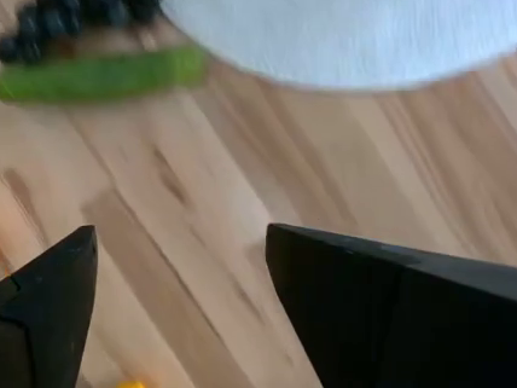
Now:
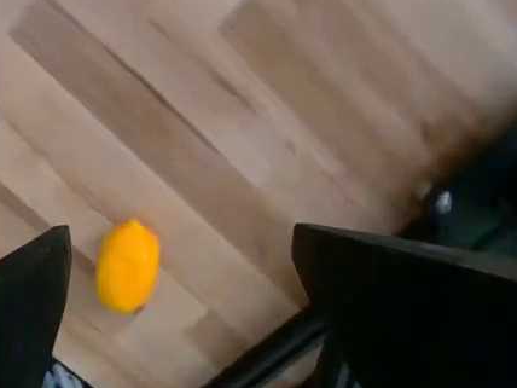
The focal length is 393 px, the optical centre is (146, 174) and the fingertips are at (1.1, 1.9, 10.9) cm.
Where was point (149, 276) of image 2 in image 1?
out of view
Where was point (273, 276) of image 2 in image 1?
out of view
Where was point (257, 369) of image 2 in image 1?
out of view
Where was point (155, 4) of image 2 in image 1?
[198, 218]
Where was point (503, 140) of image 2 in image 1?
out of view
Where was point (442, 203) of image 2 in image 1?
out of view
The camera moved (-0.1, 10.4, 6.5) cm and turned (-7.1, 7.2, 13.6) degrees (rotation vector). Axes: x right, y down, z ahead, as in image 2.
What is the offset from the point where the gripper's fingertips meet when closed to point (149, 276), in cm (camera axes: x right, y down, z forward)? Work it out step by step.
Same point in image 1: out of view, so can't triangulate
Depth ≈ 27.5 cm
Right of the camera = (x − centre x) × depth / focal length = (149 − 146) × 27.5 / 393 = 0.2 cm
Down from the camera = (y − centre y) × depth / focal length = (276 − 174) × 27.5 / 393 = 7.1 cm
Offset = (right, down, depth) − fingertips = (0.2, 7.1, 27.5) − (1.1, 1.9, 10.9) = (-0.9, 5.2, 16.6) cm
If I closed now, would that point be between the fingertips? no
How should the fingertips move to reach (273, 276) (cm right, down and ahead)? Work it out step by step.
Same point in image 1: out of view, so can't triangulate
Depth ≈ 31.0 cm
Right of the camera = (x − centre x) × depth / focal length = (273 − 146) × 31.0 / 393 = 10.0 cm
Down from the camera = (y − centre y) × depth / focal length = (276 − 174) × 31.0 / 393 = 8.0 cm
Offset = (right, down, depth) − fingertips = (10.0, 8.0, 31.0) − (1.1, 1.9, 10.9) = (8.9, 6.1, 20.1) cm
If I closed now, would that point be between the fingertips? no
